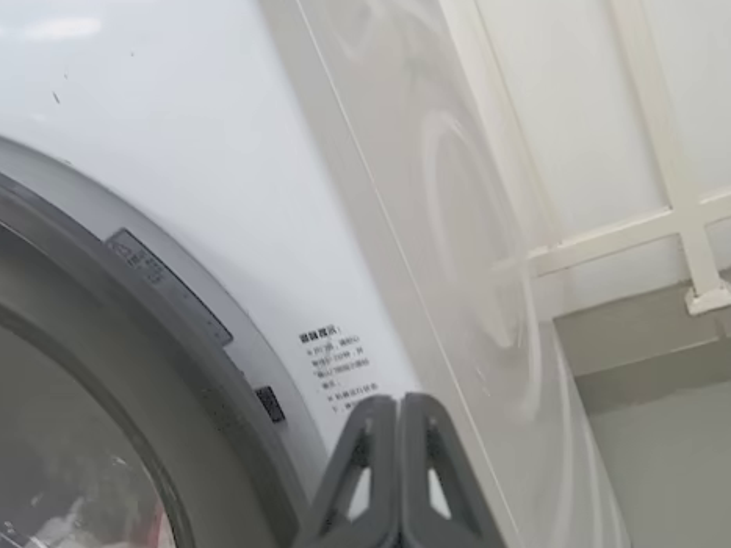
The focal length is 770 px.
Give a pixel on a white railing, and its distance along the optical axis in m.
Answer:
(626, 46), 1.036 m

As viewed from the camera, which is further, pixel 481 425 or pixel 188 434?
pixel 481 425

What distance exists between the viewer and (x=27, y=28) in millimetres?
342

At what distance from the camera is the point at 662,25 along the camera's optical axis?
1058 mm

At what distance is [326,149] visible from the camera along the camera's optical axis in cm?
33.7

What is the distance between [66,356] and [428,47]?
34.8cm

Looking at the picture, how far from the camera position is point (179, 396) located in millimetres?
331

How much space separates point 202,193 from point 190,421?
0.102 metres

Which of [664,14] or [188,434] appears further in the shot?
[664,14]

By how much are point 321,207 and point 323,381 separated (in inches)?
3.35

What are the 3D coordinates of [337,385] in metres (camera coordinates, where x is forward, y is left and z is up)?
(0.365, 0.013, -0.053)

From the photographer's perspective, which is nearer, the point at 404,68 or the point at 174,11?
the point at 174,11

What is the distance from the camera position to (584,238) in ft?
3.638

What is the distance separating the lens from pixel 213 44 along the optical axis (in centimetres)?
32.3

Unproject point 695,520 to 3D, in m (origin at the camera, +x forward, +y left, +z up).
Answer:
(0.835, -0.365, -0.272)

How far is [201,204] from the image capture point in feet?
1.154

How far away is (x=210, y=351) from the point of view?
0.332 metres

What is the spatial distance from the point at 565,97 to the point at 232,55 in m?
0.868
